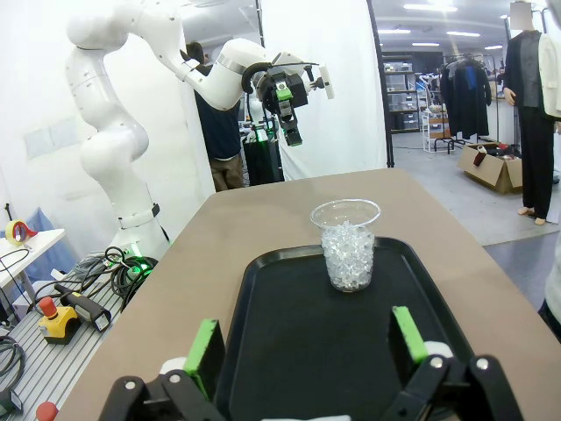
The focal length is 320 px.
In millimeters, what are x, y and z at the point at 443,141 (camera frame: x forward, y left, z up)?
(4178, -2434, 1157)

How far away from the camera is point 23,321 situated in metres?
0.637

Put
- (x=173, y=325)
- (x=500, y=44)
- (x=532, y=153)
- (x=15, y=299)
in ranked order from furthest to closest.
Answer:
(x=500, y=44) → (x=532, y=153) → (x=15, y=299) → (x=173, y=325)

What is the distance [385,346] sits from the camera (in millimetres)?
317

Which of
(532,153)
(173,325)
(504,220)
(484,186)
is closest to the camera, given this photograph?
(173,325)

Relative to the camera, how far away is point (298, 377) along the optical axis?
0.300 metres

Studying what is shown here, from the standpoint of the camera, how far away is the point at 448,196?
2705 mm

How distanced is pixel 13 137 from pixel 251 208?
2.336 metres

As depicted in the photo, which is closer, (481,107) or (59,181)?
(59,181)

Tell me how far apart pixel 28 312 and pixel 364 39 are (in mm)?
2538

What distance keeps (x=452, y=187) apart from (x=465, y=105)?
51.56 inches

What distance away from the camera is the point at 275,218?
691 millimetres

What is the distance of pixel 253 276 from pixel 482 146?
3.399m

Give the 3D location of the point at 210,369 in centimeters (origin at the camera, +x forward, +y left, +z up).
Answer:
(11.8, 2.9, -6.2)

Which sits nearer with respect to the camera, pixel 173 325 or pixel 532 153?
pixel 173 325

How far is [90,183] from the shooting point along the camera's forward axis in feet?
6.230

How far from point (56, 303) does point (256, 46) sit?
2.625 feet

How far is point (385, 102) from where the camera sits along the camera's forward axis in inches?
88.59

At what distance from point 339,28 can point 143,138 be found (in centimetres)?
196.6

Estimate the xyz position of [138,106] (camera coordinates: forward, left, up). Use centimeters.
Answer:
(164.1, 83.4, 66.1)

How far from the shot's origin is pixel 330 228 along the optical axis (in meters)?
0.384

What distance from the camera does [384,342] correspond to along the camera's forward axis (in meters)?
0.323

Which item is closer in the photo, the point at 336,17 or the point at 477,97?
the point at 336,17
